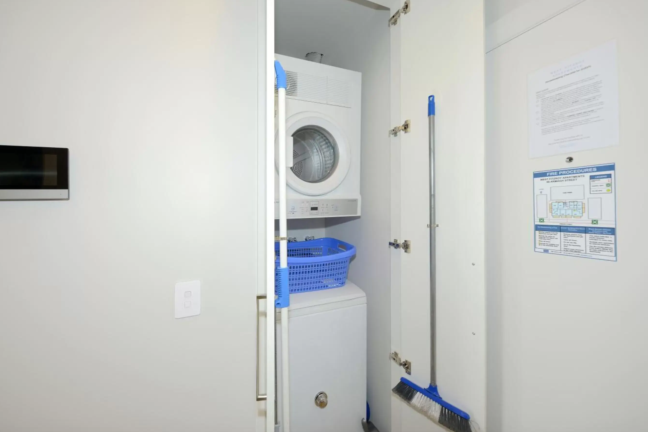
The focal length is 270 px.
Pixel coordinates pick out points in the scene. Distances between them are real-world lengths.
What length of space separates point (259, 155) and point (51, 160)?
0.67 meters

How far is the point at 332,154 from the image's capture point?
176 cm

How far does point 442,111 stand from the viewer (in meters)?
1.27

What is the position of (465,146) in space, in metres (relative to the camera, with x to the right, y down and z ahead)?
(0.60, -0.30, 1.18)

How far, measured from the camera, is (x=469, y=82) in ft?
3.80

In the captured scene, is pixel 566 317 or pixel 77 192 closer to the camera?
pixel 77 192

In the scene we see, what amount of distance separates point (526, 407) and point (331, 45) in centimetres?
246

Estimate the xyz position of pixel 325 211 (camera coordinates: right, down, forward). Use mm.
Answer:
(4, -29, 1628)

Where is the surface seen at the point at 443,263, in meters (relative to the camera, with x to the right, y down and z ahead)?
(0.55, 0.22, 1.29)

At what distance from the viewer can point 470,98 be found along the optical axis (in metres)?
1.16

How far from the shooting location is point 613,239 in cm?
89

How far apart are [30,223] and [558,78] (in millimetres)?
1831

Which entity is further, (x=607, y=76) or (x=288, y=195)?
(x=288, y=195)

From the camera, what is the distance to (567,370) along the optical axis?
3.27 ft

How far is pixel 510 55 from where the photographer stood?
3.69 ft

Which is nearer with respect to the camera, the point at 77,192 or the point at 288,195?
the point at 77,192

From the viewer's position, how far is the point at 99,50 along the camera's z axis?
0.83 meters

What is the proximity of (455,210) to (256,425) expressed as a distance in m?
1.25

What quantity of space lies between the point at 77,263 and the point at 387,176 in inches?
59.5

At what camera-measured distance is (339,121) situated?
1.67 meters

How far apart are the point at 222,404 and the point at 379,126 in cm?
167

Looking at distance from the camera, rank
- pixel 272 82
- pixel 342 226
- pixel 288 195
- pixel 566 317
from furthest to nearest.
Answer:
pixel 342 226, pixel 288 195, pixel 566 317, pixel 272 82

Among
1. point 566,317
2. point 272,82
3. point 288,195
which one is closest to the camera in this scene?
point 272,82
